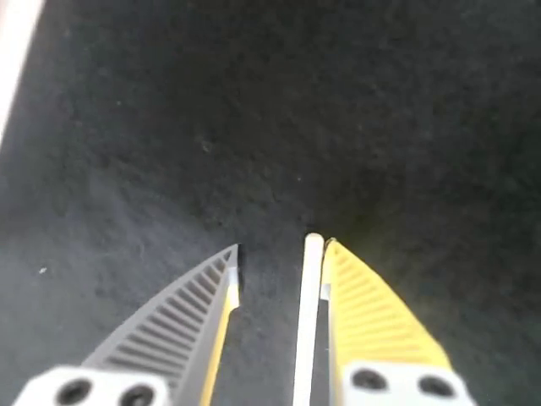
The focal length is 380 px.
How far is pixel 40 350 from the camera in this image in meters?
0.145

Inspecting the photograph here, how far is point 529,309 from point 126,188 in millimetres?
134

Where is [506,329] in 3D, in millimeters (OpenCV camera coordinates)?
(81, 43, 127)

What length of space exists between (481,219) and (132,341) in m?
0.102

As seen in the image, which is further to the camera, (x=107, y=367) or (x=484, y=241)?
(x=484, y=241)

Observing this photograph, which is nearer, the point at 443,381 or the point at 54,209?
the point at 443,381

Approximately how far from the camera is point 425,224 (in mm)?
117

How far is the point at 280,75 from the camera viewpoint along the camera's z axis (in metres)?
0.106

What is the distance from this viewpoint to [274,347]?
13.6cm

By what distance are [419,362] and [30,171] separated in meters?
0.121

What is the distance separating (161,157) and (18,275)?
69mm

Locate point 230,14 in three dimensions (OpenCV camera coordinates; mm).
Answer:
(-8, -49, 102)

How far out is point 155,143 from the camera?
11.6cm

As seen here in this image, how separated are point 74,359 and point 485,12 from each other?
0.173 m

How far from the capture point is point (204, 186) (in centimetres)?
11.9

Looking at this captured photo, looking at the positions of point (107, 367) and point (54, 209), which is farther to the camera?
point (54, 209)

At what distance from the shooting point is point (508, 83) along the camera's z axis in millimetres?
102

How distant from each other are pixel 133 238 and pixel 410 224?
0.088 meters

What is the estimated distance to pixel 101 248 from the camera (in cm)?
12.8

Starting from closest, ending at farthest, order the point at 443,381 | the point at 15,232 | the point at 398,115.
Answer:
1. the point at 443,381
2. the point at 398,115
3. the point at 15,232

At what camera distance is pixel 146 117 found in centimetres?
11.3

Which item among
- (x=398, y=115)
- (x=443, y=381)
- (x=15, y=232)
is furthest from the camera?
(x=15, y=232)

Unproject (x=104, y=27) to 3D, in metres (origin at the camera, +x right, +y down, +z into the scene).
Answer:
(-0.043, -0.047, 0.106)
